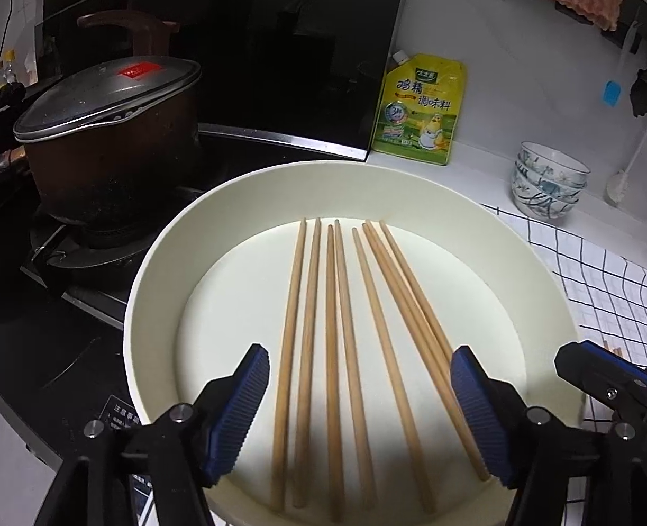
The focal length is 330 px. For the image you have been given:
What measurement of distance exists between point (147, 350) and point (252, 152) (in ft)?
1.24

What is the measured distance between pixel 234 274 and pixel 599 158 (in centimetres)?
61.9

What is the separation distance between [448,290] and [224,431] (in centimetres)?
23.0

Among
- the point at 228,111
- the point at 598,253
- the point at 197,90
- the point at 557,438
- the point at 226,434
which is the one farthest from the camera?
the point at 228,111

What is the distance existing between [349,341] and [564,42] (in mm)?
542

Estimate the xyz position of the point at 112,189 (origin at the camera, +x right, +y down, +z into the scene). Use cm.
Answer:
(-17.0, -5.7, 21.4)

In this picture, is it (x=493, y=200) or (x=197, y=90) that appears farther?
(x=493, y=200)

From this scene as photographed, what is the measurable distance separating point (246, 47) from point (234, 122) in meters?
0.13

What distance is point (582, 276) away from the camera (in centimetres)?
33.3

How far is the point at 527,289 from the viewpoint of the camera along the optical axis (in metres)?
0.23

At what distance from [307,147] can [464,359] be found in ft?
1.46

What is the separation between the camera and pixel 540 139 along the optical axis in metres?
0.43

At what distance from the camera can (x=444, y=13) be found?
1.179 ft

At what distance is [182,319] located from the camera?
0.22 meters

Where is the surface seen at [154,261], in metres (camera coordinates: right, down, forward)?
(-0.106, -0.001, 0.183)

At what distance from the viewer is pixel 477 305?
0.829 ft

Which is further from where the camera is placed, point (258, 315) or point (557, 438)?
point (258, 315)

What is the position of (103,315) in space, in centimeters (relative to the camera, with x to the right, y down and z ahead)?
(-19.5, 4.4, 23.4)

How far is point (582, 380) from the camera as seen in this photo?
0.10 m

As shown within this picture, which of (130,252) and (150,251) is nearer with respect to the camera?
(150,251)

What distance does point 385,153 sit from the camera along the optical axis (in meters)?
0.49

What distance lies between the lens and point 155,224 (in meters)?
0.26

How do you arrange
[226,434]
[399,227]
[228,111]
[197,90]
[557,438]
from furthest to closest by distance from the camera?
[228,111] → [399,227] → [197,90] → [226,434] → [557,438]
